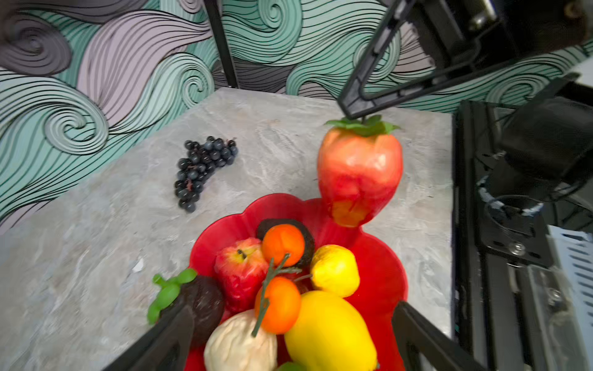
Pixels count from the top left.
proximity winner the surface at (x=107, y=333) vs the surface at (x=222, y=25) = The surface at (x=107, y=333)
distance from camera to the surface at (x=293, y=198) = 0.297 meters
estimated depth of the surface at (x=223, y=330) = 0.185 meters
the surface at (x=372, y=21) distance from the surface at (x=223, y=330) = 0.649 meters
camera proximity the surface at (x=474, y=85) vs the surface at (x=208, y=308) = The surface at (x=208, y=308)
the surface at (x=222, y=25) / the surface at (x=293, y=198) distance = 0.682 meters
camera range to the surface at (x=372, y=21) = 0.508 meters
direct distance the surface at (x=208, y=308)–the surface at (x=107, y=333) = 0.172 meters
